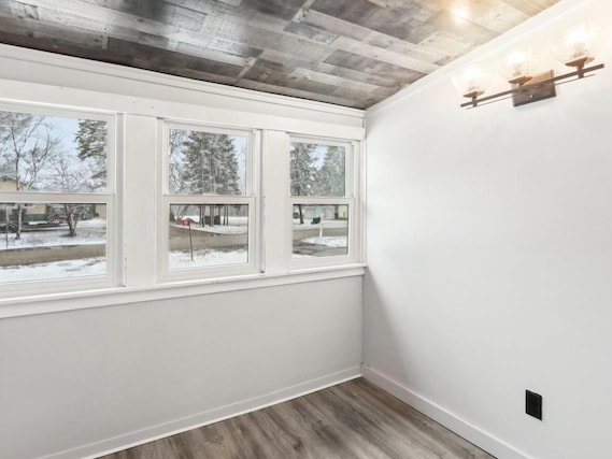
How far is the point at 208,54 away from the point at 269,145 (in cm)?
74

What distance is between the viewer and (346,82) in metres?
2.33

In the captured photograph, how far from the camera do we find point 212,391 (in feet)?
7.44

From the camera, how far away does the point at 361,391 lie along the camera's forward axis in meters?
2.69

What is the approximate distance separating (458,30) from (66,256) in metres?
2.44

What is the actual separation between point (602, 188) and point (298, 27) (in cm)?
157

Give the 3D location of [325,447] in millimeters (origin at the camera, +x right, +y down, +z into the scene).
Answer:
(113, 1310, 2046)

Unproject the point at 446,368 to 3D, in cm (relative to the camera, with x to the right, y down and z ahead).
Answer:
(91, 90, 225)

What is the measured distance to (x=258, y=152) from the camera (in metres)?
2.44

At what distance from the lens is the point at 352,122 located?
2.87 metres

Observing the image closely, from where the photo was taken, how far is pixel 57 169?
6.09 ft

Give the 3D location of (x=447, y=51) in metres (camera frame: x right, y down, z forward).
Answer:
(0.80, -1.02, 1.97)

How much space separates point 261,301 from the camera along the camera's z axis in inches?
96.7

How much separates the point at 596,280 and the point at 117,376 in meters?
2.53

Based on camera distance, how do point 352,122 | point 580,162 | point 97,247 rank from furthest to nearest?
point 352,122 > point 97,247 > point 580,162

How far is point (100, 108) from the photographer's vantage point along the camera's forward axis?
1.88 m

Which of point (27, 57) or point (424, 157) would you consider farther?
point (424, 157)

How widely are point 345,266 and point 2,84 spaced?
243 centimetres

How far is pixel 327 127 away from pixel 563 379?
2125 millimetres

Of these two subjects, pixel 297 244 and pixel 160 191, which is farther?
pixel 297 244

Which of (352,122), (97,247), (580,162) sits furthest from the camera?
(352,122)

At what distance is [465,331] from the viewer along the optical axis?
2.14 metres

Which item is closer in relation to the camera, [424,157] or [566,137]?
[566,137]
